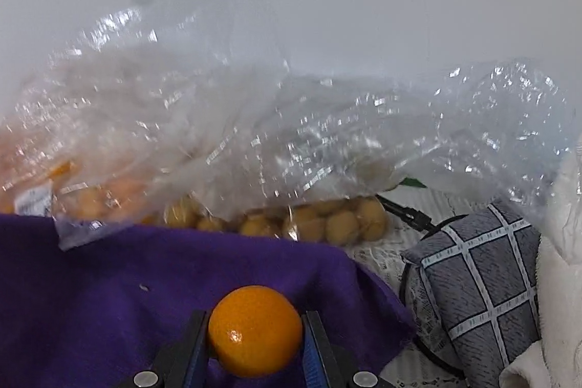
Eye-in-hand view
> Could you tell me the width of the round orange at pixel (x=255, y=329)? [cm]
3.2 cm
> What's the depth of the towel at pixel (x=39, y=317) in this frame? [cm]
17.5 cm
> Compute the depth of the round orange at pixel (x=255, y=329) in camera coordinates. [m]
0.100 m
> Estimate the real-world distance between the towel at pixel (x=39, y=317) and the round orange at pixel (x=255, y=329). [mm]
168 mm
